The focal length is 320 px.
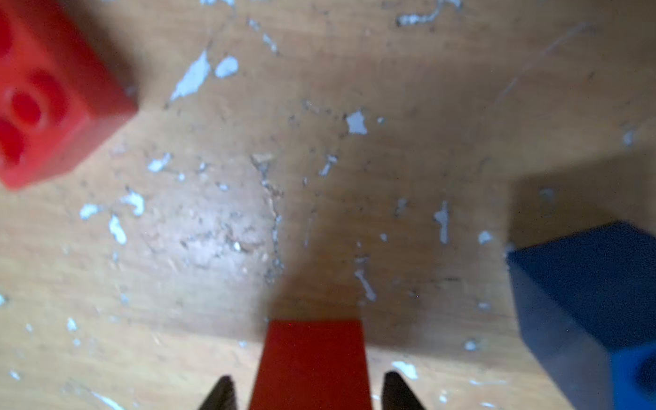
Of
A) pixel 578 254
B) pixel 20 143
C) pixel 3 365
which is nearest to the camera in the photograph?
pixel 20 143

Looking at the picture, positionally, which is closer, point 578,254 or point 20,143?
point 20,143

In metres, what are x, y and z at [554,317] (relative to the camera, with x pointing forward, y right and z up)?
(0.082, 0.054, -0.026)

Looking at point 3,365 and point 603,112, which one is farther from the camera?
point 3,365

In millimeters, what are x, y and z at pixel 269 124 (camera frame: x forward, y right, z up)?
(87, -16, 21)

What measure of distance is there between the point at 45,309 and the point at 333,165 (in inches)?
4.48

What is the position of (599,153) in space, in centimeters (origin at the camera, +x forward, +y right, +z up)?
(9.1, 7.1, 1.3)

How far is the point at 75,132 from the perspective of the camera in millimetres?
69

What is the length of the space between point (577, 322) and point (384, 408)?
1.83 inches

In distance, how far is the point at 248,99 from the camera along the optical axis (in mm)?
85

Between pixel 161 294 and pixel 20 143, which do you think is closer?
pixel 20 143

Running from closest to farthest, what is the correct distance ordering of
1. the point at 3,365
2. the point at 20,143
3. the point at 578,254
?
the point at 20,143 → the point at 578,254 → the point at 3,365

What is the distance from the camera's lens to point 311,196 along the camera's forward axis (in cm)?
9.3

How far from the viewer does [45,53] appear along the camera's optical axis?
0.212ft

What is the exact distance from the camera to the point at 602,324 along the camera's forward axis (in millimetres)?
70

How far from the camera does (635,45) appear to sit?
8.3 centimetres

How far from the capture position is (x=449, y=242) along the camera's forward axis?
9.8 centimetres

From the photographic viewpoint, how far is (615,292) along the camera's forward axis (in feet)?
0.250

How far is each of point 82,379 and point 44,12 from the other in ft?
0.389

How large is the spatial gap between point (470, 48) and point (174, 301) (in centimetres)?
11.2

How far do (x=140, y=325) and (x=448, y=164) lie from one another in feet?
0.371

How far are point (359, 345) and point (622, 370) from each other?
0.183 ft

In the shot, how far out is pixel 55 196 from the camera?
9.2cm
